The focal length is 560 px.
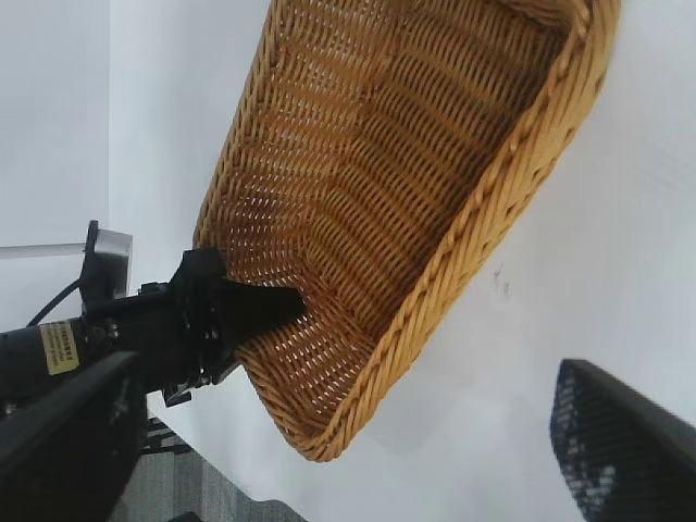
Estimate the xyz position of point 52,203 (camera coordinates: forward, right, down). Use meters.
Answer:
(0.742, -0.394, -0.058)

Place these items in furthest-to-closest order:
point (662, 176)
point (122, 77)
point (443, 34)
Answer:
point (122, 77)
point (443, 34)
point (662, 176)

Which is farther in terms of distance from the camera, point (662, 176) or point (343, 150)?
point (343, 150)

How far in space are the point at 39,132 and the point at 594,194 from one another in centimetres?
67.6

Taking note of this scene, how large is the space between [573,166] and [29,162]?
67.2 cm

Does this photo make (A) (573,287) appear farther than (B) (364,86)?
No

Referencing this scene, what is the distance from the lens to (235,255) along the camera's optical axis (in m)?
0.390

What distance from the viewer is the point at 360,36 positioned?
0.356 metres

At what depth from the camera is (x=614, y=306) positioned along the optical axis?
271 millimetres

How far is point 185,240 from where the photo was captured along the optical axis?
585 millimetres

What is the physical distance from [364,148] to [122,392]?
296 millimetres

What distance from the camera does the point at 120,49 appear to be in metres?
0.690

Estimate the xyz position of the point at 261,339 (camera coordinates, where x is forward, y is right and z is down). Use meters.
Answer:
(0.352, -0.057, 0.058)

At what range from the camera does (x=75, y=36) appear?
69.3 cm

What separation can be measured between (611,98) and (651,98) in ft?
0.060

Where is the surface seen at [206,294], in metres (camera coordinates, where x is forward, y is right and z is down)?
(0.324, -0.084, 0.027)

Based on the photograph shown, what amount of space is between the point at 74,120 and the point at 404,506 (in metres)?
0.623

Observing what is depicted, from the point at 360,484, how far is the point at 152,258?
37.1 centimetres

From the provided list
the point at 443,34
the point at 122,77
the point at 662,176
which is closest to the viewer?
the point at 662,176

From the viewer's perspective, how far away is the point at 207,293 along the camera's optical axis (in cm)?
32.3

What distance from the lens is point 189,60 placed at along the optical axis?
0.567 metres

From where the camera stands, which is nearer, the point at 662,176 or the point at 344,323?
the point at 662,176

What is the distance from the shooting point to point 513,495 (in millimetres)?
311
